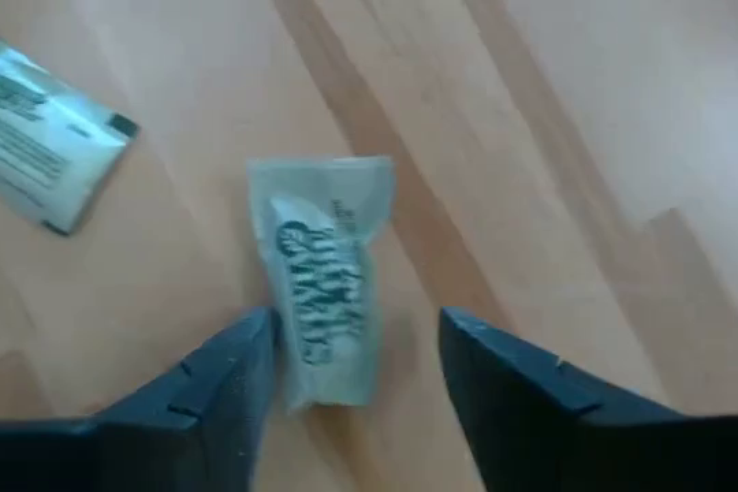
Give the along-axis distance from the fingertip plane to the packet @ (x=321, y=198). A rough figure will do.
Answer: 1 cm
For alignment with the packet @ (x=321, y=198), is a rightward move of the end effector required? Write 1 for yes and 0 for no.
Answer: 0
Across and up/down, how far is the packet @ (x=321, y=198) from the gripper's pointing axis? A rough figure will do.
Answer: left by 1 cm, up by 3 cm
